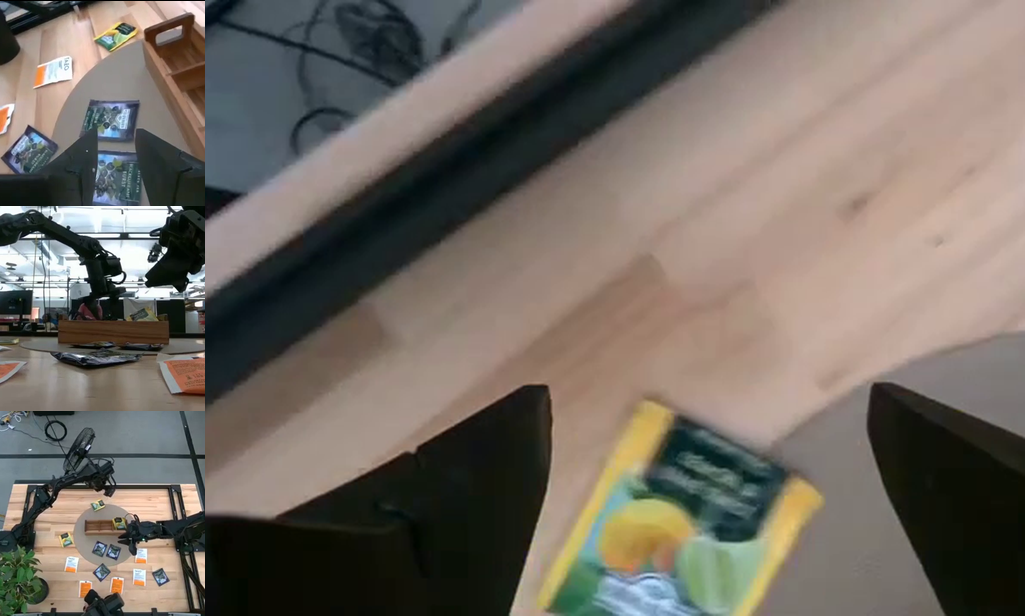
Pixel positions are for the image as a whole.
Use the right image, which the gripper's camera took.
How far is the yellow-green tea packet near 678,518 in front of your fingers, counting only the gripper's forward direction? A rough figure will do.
0.04 meters

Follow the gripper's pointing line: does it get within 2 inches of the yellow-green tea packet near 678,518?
no

